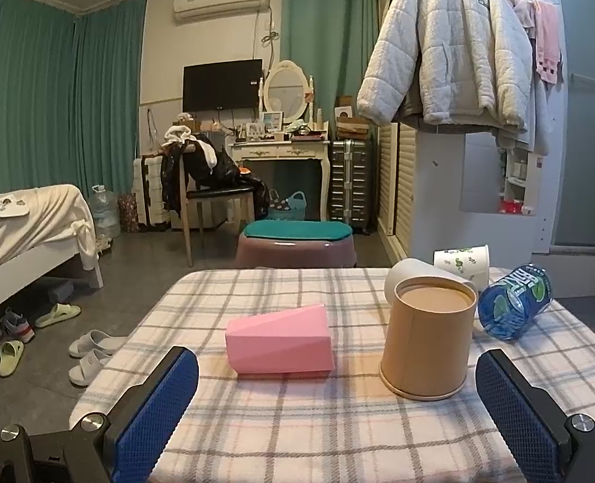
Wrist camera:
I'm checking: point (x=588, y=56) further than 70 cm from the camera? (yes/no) Yes
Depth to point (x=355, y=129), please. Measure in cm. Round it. Approximately 237 cm.
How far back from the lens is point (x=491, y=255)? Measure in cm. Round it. Somewhere near 133 cm.
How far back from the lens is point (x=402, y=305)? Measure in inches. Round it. 10 in or so.
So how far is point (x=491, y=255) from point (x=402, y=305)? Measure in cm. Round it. It's about 131 cm.
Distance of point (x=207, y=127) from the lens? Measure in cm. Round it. Roughly 279 cm.
